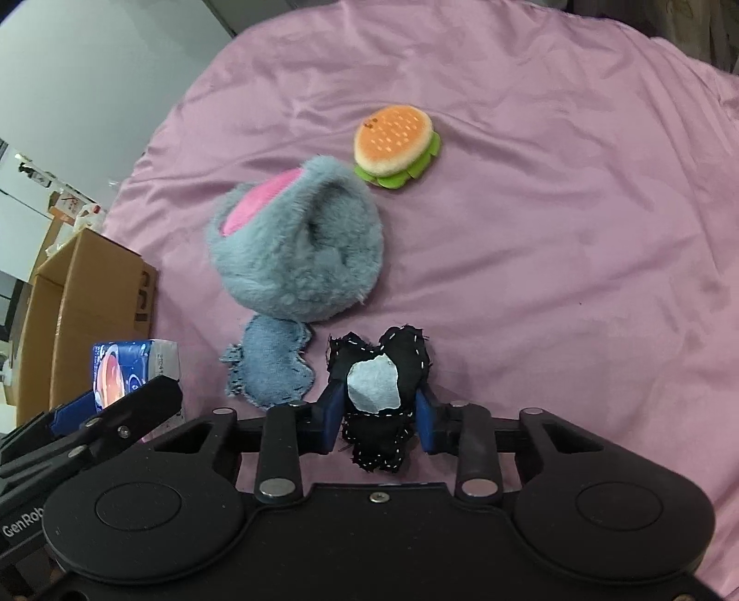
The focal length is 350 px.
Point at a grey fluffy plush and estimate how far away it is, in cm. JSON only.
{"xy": [306, 257], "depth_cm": 15.5}
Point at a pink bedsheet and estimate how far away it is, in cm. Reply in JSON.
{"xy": [563, 257], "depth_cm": 16.3}
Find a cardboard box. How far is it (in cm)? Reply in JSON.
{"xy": [93, 291], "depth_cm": 21.0}
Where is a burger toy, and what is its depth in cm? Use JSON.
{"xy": [396, 143], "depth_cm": 19.7}
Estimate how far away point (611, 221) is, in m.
0.16
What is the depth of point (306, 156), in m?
0.24
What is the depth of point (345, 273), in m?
0.17
